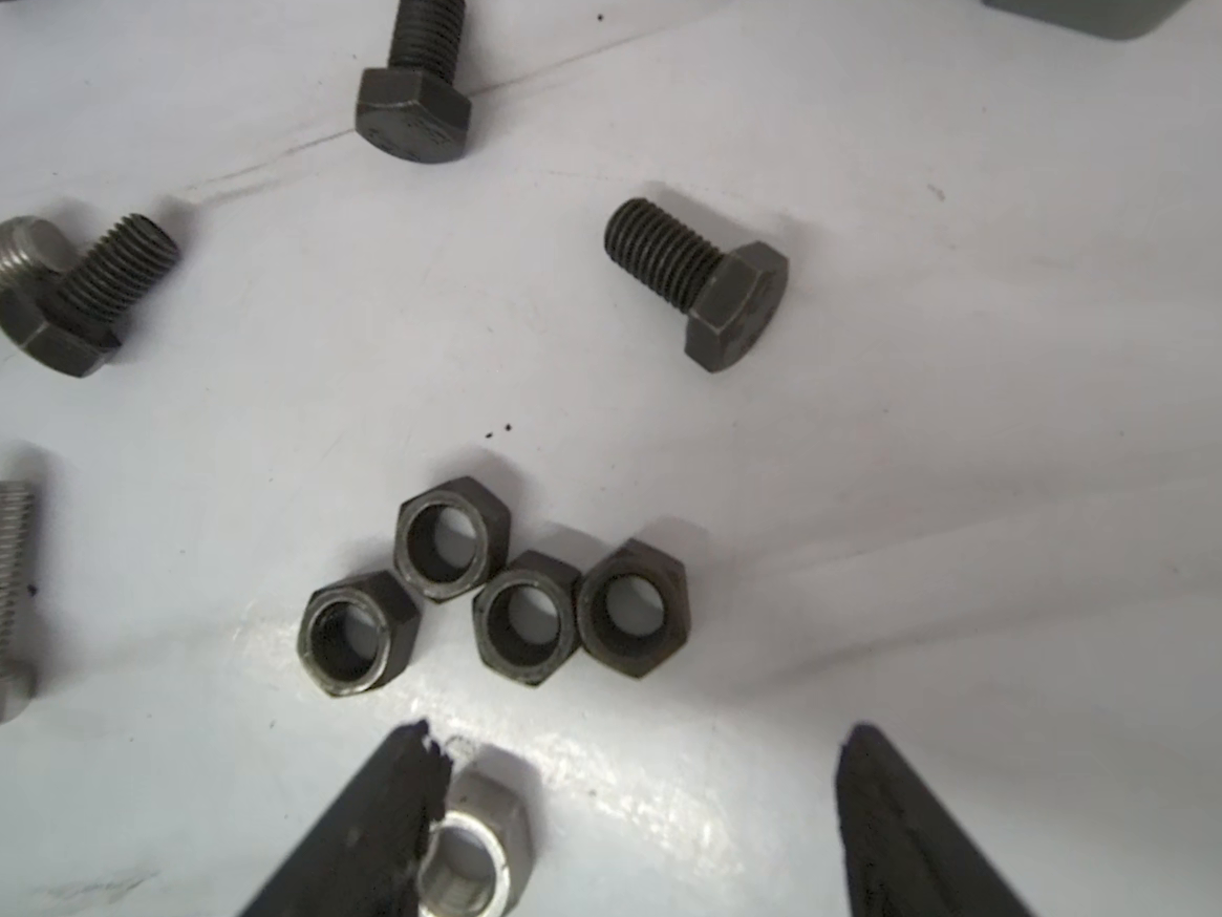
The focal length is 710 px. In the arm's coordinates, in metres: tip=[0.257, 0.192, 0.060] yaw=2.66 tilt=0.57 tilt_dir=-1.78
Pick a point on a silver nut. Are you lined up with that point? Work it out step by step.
Silver nut: pixel (472, 859)
Going straight down, the gripper lands at: (655, 668)
Error right in the picture ≈ -0.040 m
Error up in the picture ≈ -0.041 m
Picture right, in the arm's axes = (cos(yaw), sin(yaw)) = (cos(2.66), sin(2.66)) = (-0.886, 0.463)
Picture up, in the arm's axes = (-sin(yaw), cos(yaw)) = (-0.463, -0.886)
Move = error right · picture right + error up · picture up = -0.040 · (-0.886, 0.463) + (-0.041) · (-0.463, -0.886) = (0.054, 0.018) m
Goal = tip + move = (0.257, 0.192) + (0.054, 0.018) = (0.311, 0.210) m
Length of the move = √(0.054² + 0.018²) = 0.057 m
Lined up (within 0.02 m)? 0.057 ≥ 0.02, so no
